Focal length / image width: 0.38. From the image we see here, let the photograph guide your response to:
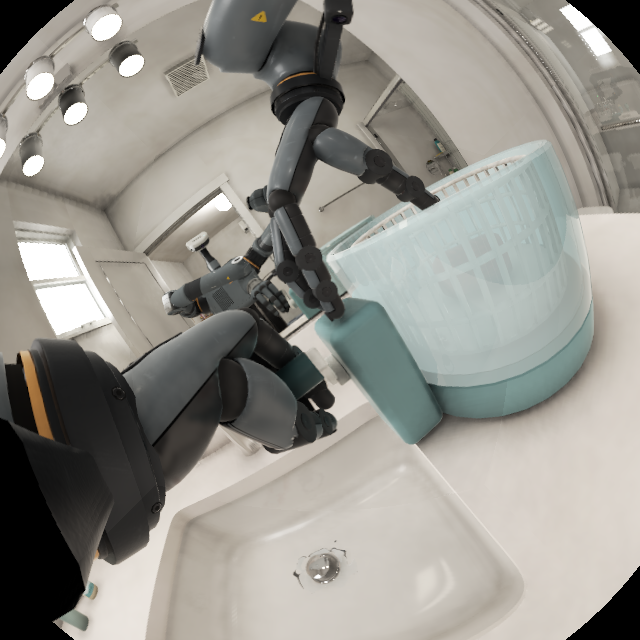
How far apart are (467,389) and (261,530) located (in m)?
0.45

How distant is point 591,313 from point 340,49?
1.079ft

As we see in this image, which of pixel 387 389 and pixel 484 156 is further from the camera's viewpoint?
pixel 484 156

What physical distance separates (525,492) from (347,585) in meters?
0.29

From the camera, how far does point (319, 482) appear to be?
13.32 inches

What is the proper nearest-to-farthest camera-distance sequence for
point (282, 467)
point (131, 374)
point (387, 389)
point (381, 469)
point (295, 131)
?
point (131, 374) → point (295, 131) → point (387, 389) → point (282, 467) → point (381, 469)

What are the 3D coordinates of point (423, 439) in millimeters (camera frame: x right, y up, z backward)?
(103, -119, -208)

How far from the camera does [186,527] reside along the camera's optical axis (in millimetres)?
299

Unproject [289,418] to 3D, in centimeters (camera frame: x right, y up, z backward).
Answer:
(-1.3, -4.2, -9.6)

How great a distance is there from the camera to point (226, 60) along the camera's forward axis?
0.10 m

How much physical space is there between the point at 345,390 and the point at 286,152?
33.2 centimetres

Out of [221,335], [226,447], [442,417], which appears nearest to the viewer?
[221,335]

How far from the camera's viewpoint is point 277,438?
0.312 ft

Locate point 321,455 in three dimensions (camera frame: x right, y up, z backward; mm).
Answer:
(2, -206, -331)

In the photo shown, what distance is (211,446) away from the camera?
43.8cm

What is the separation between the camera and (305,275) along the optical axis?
0.540 ft

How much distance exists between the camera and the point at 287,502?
337mm

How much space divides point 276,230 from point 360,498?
412 millimetres

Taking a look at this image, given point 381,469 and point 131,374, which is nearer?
point 131,374

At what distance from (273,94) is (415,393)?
0.28 meters

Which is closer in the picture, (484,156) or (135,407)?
(135,407)

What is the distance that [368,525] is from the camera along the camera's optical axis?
0.28m

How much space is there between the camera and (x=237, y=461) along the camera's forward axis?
36.6 centimetres
